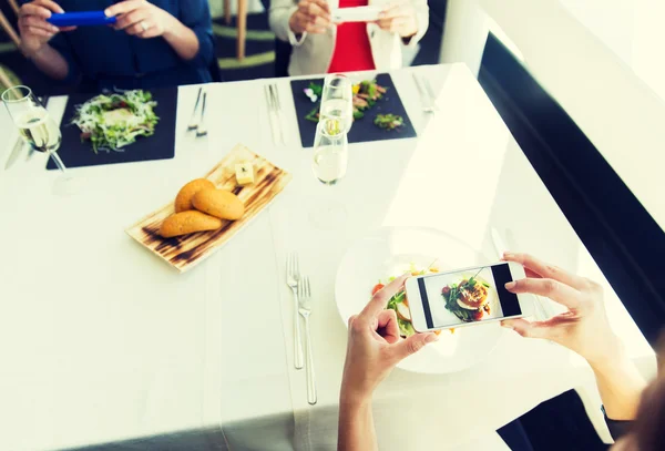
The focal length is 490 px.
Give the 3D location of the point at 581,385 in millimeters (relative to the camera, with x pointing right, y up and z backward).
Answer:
(436, -280, -856)

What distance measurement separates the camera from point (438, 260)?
0.95 metres

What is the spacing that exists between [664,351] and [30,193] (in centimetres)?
125

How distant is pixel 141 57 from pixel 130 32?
0.54 ft

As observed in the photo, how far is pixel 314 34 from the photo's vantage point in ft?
5.34

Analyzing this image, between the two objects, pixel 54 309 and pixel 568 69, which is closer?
pixel 54 309

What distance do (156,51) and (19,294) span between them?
89 cm

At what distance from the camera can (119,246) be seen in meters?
0.98

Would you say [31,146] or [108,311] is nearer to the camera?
[108,311]

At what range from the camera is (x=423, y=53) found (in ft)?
8.60

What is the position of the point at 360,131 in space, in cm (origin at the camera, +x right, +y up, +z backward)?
(7, 24, -123)

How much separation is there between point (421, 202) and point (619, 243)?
109 cm

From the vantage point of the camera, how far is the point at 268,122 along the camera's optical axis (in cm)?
125

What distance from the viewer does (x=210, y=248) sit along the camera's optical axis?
96 cm

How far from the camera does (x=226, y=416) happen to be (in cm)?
77

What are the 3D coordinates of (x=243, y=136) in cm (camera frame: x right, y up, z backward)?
(-22, 22, -121)

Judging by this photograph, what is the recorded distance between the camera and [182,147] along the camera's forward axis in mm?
1177

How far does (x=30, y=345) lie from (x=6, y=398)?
3.7 inches

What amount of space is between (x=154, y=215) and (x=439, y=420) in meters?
0.68

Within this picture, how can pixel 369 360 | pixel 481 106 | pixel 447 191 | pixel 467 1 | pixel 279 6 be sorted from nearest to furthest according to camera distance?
pixel 369 360
pixel 447 191
pixel 481 106
pixel 279 6
pixel 467 1

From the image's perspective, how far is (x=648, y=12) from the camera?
128cm

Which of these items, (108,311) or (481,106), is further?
(481,106)

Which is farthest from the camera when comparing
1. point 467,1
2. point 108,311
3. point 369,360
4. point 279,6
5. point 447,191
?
point 467,1
